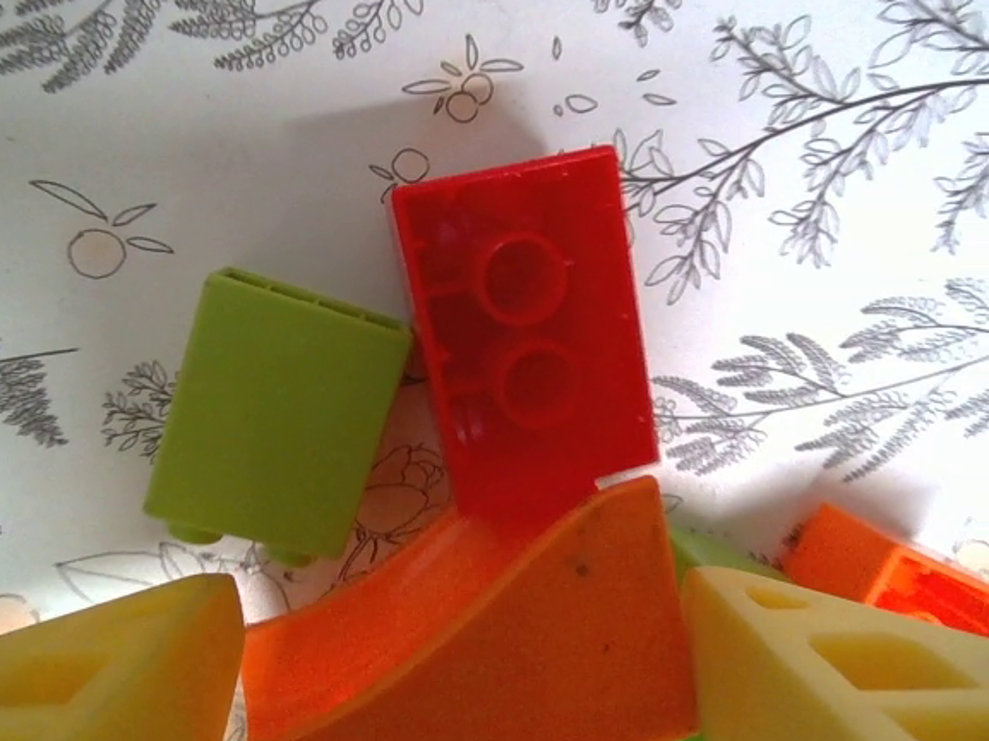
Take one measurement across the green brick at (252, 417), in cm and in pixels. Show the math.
True size ≈ 3.1 cm
Opposite edges: (174, 393), (375, 455)
Size in pixels = √((375 − 174)² + (455 − 393)²) = 210 px
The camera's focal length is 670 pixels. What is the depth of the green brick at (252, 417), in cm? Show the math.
Distance from the camera = focal length × true size ÷ size in pixels = 670 × 3.1 ÷ 210 = 9.9 cm
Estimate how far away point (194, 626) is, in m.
0.08
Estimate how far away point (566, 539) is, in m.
0.09
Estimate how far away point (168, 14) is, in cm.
10.1
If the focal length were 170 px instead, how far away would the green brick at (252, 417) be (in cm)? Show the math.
Distance from the camera = focal length × true size ÷ size in pixels = 170 × 3.1 ÷ 210 = 2.5 cm
